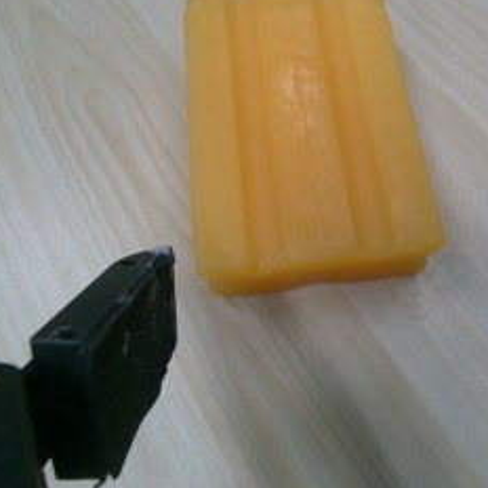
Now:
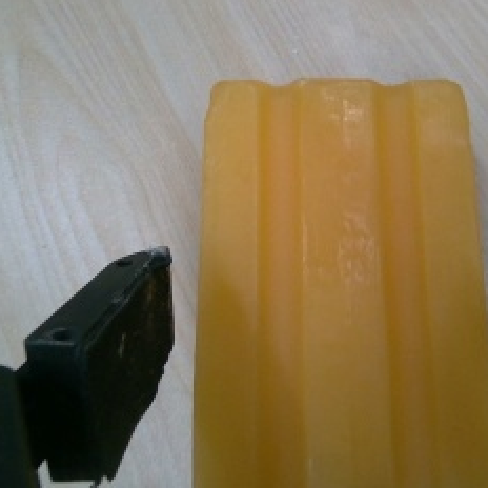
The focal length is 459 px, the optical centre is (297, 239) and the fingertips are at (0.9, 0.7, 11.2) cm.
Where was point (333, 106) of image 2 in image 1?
[282, 2]
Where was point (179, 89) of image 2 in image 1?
[162, 28]
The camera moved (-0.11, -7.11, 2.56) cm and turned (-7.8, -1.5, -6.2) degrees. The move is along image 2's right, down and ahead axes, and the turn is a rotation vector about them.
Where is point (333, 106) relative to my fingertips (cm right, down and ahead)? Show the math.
Same point in image 1: (282, 2)
Lens distortion: small
Without the rotation = (282, 2) rotated by (7.8, 1.5, 6.2) degrees = (325, -83)
Shift in y = -83 - 106 = -189 px
Pixels from centre = -83 - 239 = -322 px
Depth = (focal length * move down - pixels from centre * move ahead) / shift = (459 * (-7.11) - (-322) * 2.56) / (-189) = (-3263.49 - (-824.32)) / (-189) = -2439.17 / (-189) = 12.9 cm
Right of the camera = (x - centre x) * depth / focal length = (333 - 297) * 12.9 / 459 = 1.0 cm
Down from the camera = (y - centre y) * depth / focal length = (106 - 239) * 12.9 / 459 = -3.7 cm
From the fingertips = (right, down, depth) - fingertips = (1.0, -3.7, 12.9) - (0.9, 0.7, 11.2) = (0.1, -4.4, 1.7) cm
Would closing now pinch that exact spot? no
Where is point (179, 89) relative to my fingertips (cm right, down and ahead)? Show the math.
Same point in image 1: (162, 28)
Lens distortion: small
Without the rotation = (162, 28) rotated by (7.8, 1.5, 6.2) degrees = (194, -66)
Shift in y = -66 - 89 = -155 px
Pixels from centre = -66 - 239 = -305 px
Depth = (focal length * move down - pixels from centre * move ahead) / shift = (459 * (-7.11) - (-305) * 2.56) / (-155) = (-3263.49 - (-780.8)) / (-155) = -2482.69 / (-155) = 16.0 cm
Right of the camera = (x - centre x) * depth / focal length = (179 - 297) * 16.0 / 459 = -4.1 cm
Down from the camera = (y - centre y) * depth / focal length = (89 - 239) * 16.0 / 459 = -5.2 cm
From the fingertips = (right, down, depth) - fingertips = (-4.1, -5.2, 16.0) - (0.9, 0.7, 11.2) = (-5.0, -5.9, 4.8) cm
Would closing now pinch that exact spot? no
